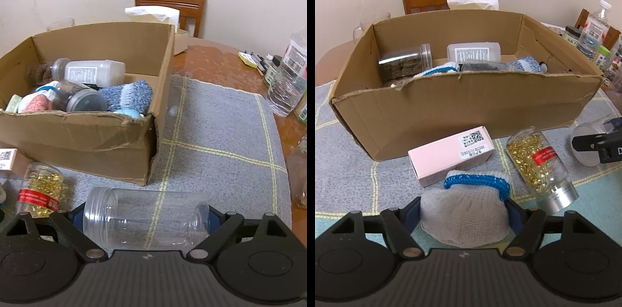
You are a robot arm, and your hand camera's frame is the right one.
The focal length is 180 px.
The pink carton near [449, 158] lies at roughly 0.154 m from the camera.
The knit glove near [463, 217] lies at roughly 0.118 m from the camera.
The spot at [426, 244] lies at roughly 0.148 m from the camera.
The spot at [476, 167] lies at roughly 0.192 m from the camera.
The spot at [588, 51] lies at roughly 0.317 m from the camera.
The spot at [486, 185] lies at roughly 0.129 m from the camera.
